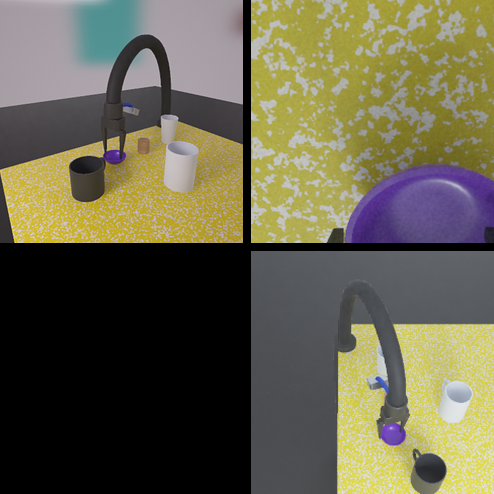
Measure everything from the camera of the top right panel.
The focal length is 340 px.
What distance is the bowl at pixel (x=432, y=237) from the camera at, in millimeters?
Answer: 172 millimeters
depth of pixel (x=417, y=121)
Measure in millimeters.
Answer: 153 millimeters
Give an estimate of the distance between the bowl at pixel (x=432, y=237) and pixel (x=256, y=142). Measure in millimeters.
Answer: 100 millimeters
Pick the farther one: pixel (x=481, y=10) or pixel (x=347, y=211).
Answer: Pixel (x=347, y=211)
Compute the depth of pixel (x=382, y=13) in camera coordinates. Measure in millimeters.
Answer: 136 millimeters
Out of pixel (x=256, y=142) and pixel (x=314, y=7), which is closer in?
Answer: Pixel (x=314, y=7)
